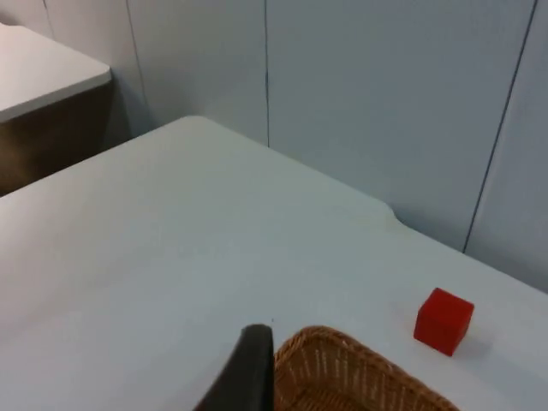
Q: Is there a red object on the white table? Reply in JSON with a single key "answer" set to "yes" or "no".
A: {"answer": "yes"}
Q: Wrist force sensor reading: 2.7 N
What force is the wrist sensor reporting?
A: 2.7 N
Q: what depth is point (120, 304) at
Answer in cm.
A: 67.8
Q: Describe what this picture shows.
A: A red cube sits on a white table near a brown woven basket, with a dark gripper part at the bottom edge and grey panels behind.
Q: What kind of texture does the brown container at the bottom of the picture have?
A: A woven, wicker-like texture
